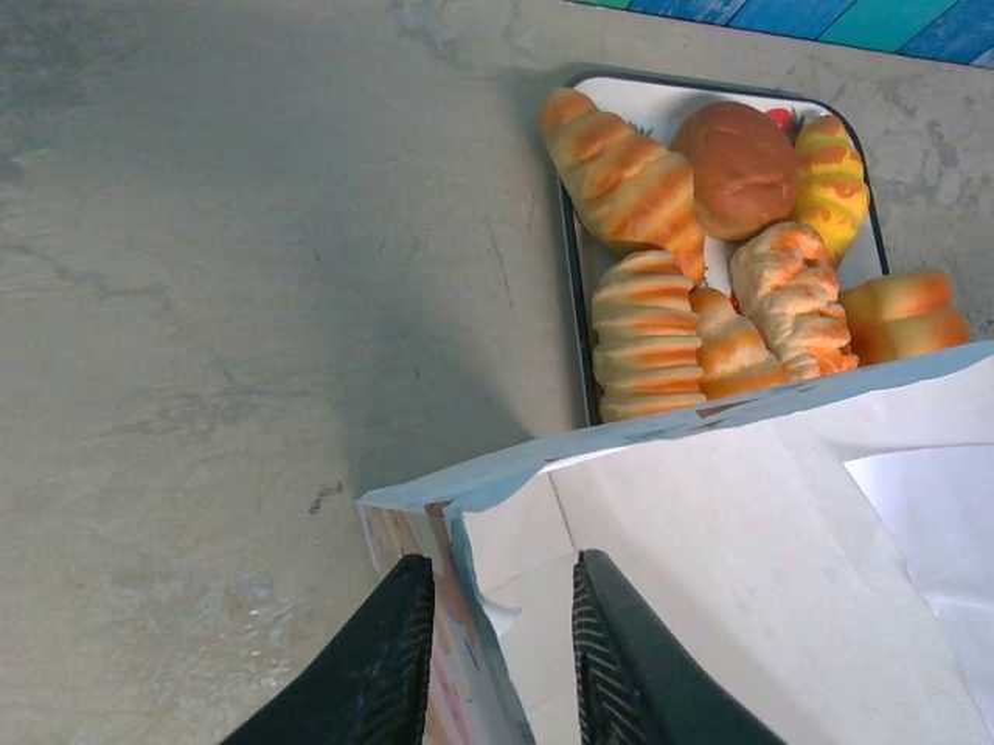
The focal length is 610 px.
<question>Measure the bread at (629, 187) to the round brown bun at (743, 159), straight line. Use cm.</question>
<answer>9.4 cm</answer>
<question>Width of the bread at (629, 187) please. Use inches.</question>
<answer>2.6 in</answer>
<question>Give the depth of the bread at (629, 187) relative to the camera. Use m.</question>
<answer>0.356 m</answer>
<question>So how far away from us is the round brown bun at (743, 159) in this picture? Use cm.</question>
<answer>39.1 cm</answer>
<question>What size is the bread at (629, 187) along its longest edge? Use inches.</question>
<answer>4.6 in</answer>
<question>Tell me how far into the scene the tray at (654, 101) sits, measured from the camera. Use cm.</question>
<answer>43.1 cm</answer>
